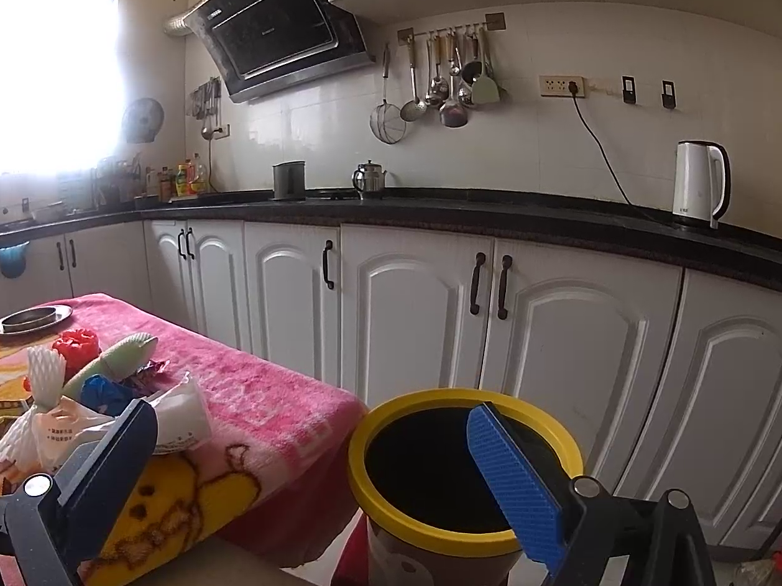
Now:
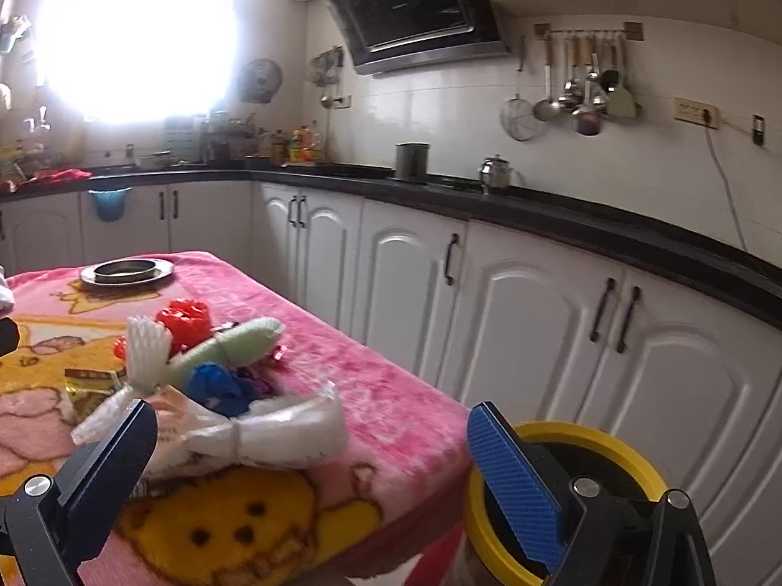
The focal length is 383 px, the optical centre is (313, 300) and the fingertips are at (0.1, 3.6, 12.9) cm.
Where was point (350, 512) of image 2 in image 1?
[228, 483]
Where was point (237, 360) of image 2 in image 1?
[119, 371]
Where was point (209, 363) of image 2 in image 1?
[94, 375]
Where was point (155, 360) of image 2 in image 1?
[53, 381]
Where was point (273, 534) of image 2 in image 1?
[163, 508]
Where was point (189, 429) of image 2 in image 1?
[82, 428]
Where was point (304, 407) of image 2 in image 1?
[167, 394]
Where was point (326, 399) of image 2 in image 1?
[183, 384]
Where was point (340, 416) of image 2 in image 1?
[198, 399]
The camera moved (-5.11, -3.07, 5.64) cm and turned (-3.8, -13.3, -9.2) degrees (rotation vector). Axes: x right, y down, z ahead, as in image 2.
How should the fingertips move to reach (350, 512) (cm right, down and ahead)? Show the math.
In image 1: (228, 483)
Lens distortion: too large to triangulate
Depth ≈ 24.5 cm
Right of the camera ≈ 2.7 cm
Down from the camera ≈ 15.3 cm
Offset = (right, down, depth) − fingertips = (2.7, 15.3, 24.5) − (0.1, 3.6, 12.9) = (2.6, 11.7, 11.6) cm
Between the fingers? no
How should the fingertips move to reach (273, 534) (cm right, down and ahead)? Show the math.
In image 1: (163, 508)
Lens distortion: significant, but it mostly cancels in the depth
With the camera's turn undone = (163, 508) rotated by (3.8, 13.3, 9.2) degrees = (235, 447)
Shift in y = 447 − 534 = -87 px
Pixels from centre = 447 − 300 = 147 px
Depth = (focal length × move down − pixels from centre × move ahead) ÷ shift = (383 × (-3.07) − 147 × 5.64) ÷ (-87) = (-1175.81 − 829.08) ÷ (-87) = -2004.89 ÷ (-87) = 23.0 cm
Right of the camera ≈ -2.7 cm
Down from the camera ≈ 16.3 cm
Offset = (right, down, depth) − fingertips = (-2.7, 16.3, 23.0) − (0.1, 3.6, 12.9) = (-2.8, 12.7, 10.1) cm
Between the fingers? no
